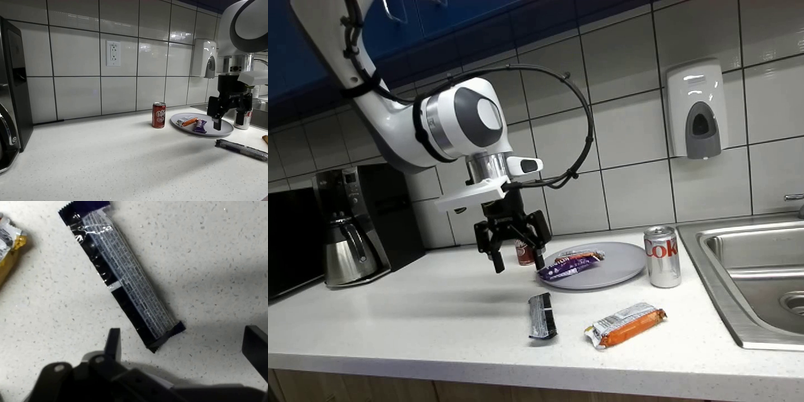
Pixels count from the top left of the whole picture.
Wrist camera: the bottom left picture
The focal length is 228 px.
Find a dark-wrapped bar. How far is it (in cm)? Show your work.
Pixel: (127, 278)
Opposite edges: (104, 283), (137, 260)
Size in the image = √((137 − 104)² + (283 − 260)²) = 40 px
Real size ≈ 3.8 cm
Depth = focal length × real size ÷ size in the image = 228 × 3.8 ÷ 40 = 21.7 cm
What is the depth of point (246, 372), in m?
0.253
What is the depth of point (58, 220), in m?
0.217
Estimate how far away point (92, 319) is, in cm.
24.7
